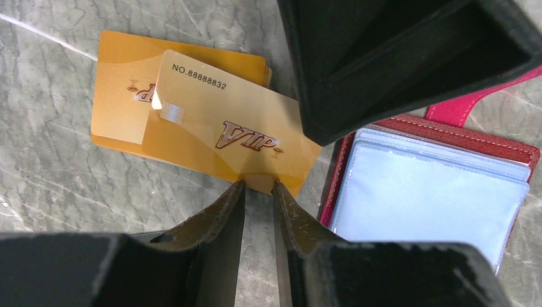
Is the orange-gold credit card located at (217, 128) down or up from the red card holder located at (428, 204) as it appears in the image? up
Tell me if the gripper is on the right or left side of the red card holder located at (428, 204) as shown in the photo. left
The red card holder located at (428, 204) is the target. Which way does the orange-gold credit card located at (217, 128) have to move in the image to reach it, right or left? right
